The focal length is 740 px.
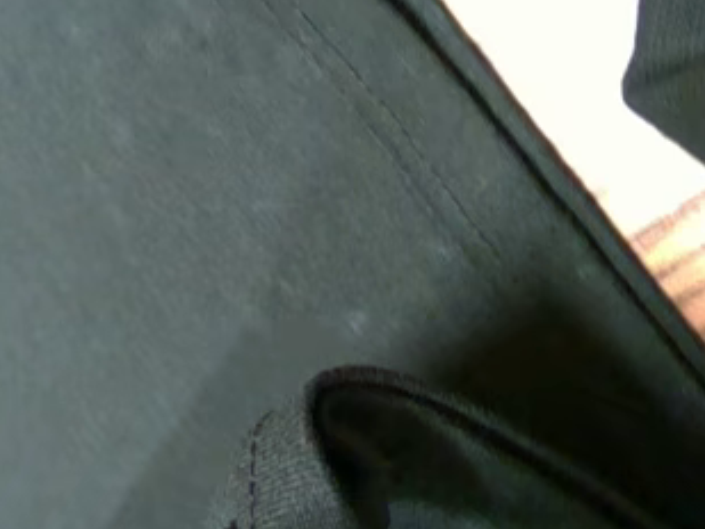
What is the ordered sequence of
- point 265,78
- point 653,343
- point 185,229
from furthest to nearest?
point 185,229 > point 265,78 > point 653,343

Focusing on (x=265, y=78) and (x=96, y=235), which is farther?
(x=96, y=235)

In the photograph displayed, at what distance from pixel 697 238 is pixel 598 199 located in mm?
14

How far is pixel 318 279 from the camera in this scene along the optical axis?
141mm

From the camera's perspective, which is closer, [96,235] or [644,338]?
[644,338]

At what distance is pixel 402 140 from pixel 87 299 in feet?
0.340

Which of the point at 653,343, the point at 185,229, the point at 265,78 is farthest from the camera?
the point at 185,229

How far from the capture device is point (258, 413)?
0.538 ft

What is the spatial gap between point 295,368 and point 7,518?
179mm

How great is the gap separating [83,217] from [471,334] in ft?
0.330

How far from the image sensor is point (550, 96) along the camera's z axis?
0.360 ft

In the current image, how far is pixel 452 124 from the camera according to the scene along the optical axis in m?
0.116

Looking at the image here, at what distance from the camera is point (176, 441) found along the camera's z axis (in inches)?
7.28

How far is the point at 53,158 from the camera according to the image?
0.568 feet

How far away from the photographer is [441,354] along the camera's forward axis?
131mm

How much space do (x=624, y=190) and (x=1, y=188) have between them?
15.5 centimetres

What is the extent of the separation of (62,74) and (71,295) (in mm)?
59

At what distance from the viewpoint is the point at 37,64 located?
165 millimetres

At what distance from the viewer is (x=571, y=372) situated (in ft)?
0.389

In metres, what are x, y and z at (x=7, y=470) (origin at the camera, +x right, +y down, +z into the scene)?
(-0.122, 0.073, 0.248)

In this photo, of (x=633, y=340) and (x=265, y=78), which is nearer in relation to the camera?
(x=633, y=340)

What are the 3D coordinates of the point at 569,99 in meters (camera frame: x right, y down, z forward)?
(0.030, -0.023, 0.109)

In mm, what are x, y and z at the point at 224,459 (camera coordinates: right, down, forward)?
(-31, 48, 177)
